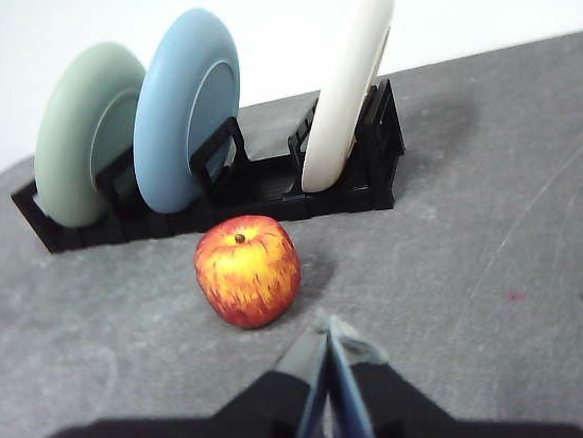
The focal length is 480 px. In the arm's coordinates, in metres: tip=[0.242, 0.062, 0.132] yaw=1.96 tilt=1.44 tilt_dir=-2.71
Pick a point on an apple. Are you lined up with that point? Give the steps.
Apple: at (245, 270)
Going straight down, the gripper lands: below the image
Error right in the image ≈ -0.073 m
Error up in the image ≈ 0.151 m
Image right, in the arm's axes = (cos(yaw), sin(yaw)) = (cos(1.96), sin(1.96)) = (-0.379, 0.925)
Image up, in the arm's axes = (-sin(yaw), cos(yaw)) = (-0.925, -0.379)
Move = error right * image right + error up * image up = -0.073 * (-0.379, 0.925) + 0.151 * (-0.925, -0.379) = (-0.112, -0.125) m
Target = tip + move = (0.242, 0.062) + (-0.112, -0.125) = (0.130, -0.063) m
Distance to move = sqrt((-0.112)^2 + (-0.125)^2) = 0.168 m
Lined up (within 0.02 m)? 0.168 >= 0.02, so no
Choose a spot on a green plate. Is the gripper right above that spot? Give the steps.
Green plate: at (81, 129)
Going straight down, the gripper lands: below the image
Error right in the image ≈ -0.228 m
Error up in the image ≈ 0.319 m
Image right, in the arm's axes = (cos(yaw), sin(yaw)) = (cos(1.96), sin(1.96)) = (-0.379, 0.925)
Image up, in the arm's axes = (-sin(yaw), cos(yaw)) = (-0.925, -0.379)
Move = error right * image right + error up * image up = -0.228 * (-0.379, 0.925) + 0.319 * (-0.925, -0.379) = (-0.209, -0.332) m
Target = tip + move = (0.242, 0.062) + (-0.209, -0.332) = (0.033, -0.270) m
Distance to move = sqrt((-0.209)^2 + (-0.332)^2) = 0.392 m
Lined up (within 0.02 m)? 0.392 >= 0.02, so no
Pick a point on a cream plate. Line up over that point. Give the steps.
Cream plate: at (347, 88)
Going straight down, the gripper lands: below the image
Error right in the image ≈ 0.015 m
Error up in the image ≈ 0.247 m
Image right, in the arm's axes = (cos(yaw), sin(yaw)) = (cos(1.96), sin(1.96)) = (-0.379, 0.925)
Image up, in the arm's axes = (-sin(yaw), cos(yaw)) = (-0.925, -0.379)
Move = error right * image right + error up * image up = 0.015 * (-0.379, 0.925) + 0.247 * (-0.925, -0.379) = (-0.234, -0.080) m
Target = tip + move = (0.242, 0.062) + (-0.234, -0.080) = (0.008, -0.018) m
Distance to move = sqrt((-0.234)^2 + (-0.080)^2) = 0.247 m
Lined up already (within 0.02 m)? 0.247 >= 0.02, so no
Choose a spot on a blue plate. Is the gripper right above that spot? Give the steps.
Blue plate: at (183, 107)
Going straight down, the gripper lands: below the image
Error right in the image ≈ -0.123 m
Error up in the image ≈ 0.297 m
Image right, in the arm's axes = (cos(yaw), sin(yaw)) = (cos(1.96), sin(1.96)) = (-0.379, 0.925)
Image up, in the arm's axes = (-sin(yaw), cos(yaw)) = (-0.925, -0.379)
Move = error right * image right + error up * image up = -0.123 * (-0.379, 0.925) + 0.297 * (-0.925, -0.379) = (-0.228, -0.226) m
Target = tip + move = (0.242, 0.062) + (-0.228, -0.226) = (0.014, -0.164) m
Distance to move = sqrt((-0.228)^2 + (-0.226)^2) = 0.321 m
Lined up (within 0.02 m)? 0.321 >= 0.02, so no
